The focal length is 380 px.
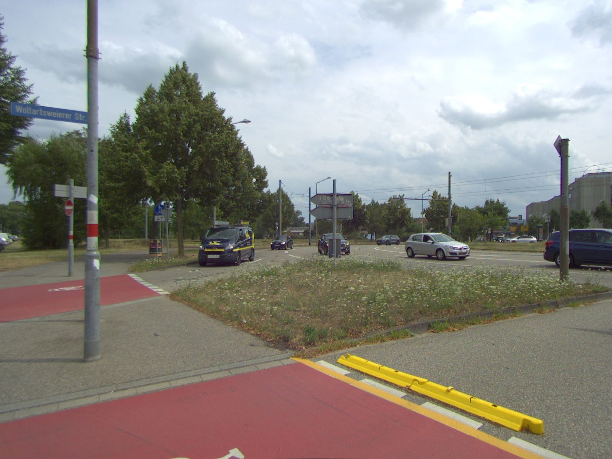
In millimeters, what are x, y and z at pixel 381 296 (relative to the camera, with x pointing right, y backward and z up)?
(1462, -7160, -1240)

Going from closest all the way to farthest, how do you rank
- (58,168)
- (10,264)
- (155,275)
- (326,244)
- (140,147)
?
1. (155,275)
2. (326,244)
3. (10,264)
4. (140,147)
5. (58,168)

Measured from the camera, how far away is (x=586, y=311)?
6706 mm

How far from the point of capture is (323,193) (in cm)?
1517

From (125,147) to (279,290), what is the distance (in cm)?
1794

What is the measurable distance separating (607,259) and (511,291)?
9.69 metres

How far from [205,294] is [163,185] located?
15609 millimetres

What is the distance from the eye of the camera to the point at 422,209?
7733 cm

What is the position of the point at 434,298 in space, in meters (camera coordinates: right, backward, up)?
(2.26, -6.53, -1.16)

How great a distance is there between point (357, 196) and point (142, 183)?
165 feet

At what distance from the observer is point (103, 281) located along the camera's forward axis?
1189 cm

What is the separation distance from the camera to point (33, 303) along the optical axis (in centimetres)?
831

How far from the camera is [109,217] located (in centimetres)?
3336

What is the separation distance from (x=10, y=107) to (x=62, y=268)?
1198 cm

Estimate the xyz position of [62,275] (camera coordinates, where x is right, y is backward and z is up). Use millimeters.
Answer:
(-8617, -13705, -1582)

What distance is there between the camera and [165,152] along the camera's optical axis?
2399 centimetres

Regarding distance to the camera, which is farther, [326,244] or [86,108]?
[326,244]

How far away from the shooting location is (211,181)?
2315cm

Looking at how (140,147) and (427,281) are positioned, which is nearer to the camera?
(427,281)

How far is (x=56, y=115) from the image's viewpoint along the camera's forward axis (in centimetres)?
643

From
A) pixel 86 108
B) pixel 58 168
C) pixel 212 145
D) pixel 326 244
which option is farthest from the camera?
pixel 58 168

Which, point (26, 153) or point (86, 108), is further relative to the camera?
point (26, 153)

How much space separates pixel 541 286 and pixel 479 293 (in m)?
1.52
